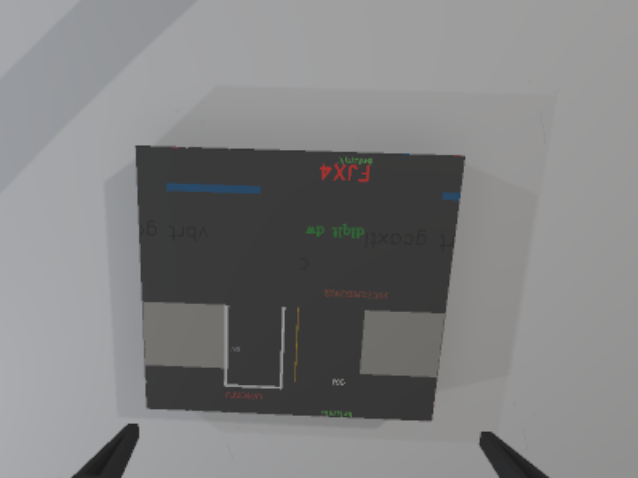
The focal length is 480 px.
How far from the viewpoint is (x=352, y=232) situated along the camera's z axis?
332 mm

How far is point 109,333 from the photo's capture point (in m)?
0.375

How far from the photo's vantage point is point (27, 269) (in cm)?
36.3

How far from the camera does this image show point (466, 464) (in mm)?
412

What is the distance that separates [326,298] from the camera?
33.8 centimetres

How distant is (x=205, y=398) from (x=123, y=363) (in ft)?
0.282

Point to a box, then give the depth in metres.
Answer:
(295, 278), 0.335 metres

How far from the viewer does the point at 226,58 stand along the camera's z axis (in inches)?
13.74

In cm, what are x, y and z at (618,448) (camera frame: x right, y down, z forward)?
(24.9, 17.8, 41.7)

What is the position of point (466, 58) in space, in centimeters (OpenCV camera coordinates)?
(9.9, -12.2, 35.9)

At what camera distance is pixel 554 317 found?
39.4cm

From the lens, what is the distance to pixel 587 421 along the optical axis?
411 mm
